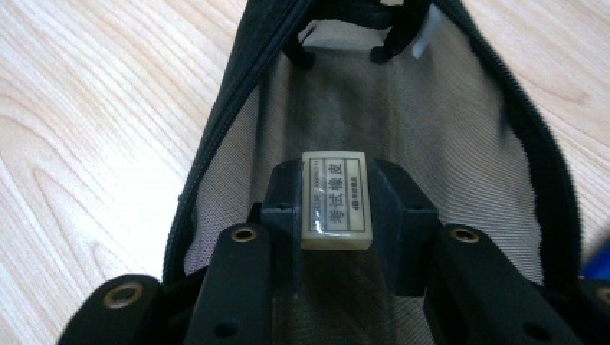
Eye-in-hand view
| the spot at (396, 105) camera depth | 16 cm |
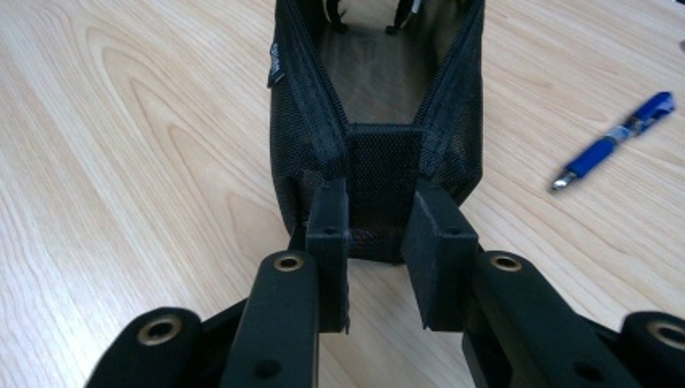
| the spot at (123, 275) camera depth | 14 cm |
